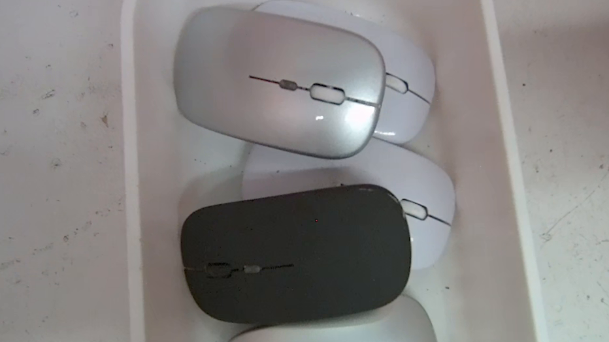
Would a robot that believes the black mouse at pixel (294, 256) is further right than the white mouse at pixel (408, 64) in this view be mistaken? yes
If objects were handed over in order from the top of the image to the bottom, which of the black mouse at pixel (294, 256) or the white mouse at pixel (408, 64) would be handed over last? the black mouse
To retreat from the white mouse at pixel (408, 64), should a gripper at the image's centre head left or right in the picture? left
